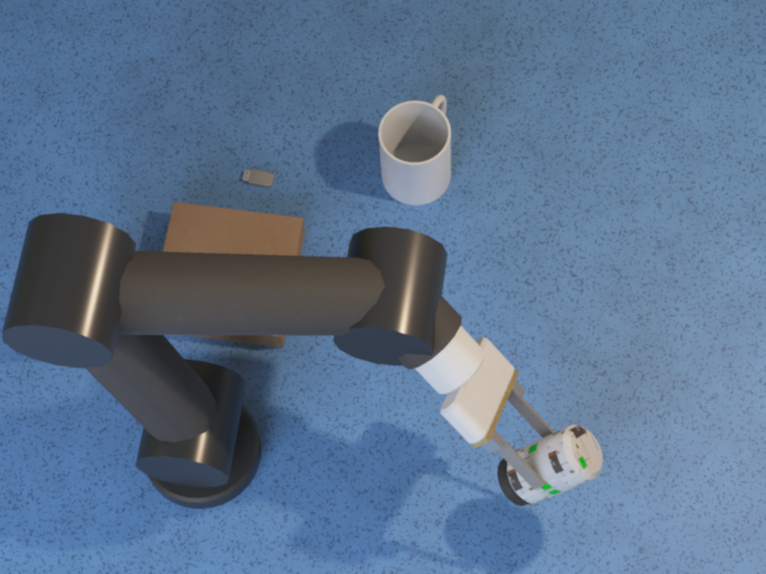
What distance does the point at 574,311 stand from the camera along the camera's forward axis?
89.82 inches

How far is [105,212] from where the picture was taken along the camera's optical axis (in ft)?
7.729

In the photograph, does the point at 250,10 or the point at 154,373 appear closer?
the point at 154,373

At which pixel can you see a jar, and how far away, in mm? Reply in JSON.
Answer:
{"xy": [554, 464], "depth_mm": 2033}

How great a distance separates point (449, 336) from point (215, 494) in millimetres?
376

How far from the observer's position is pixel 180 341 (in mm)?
2283

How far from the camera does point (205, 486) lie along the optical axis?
214.3 centimetres

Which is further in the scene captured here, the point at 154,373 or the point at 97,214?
the point at 97,214

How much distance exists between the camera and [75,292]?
68.58 inches

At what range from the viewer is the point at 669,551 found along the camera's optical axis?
2159 millimetres

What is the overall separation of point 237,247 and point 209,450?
319 mm

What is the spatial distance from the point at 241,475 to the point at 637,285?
0.542 m

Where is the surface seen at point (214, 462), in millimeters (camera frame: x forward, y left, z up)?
(2071, 188, -196)

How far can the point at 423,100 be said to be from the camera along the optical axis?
2404 millimetres

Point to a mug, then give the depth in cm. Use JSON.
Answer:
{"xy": [415, 143], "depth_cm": 237.5}

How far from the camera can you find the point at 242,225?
2.299 meters

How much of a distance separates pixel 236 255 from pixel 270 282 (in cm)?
4.7

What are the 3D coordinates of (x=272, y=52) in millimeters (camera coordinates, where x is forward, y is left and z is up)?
(2440, 145, 308)

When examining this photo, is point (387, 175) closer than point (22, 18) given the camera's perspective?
Yes
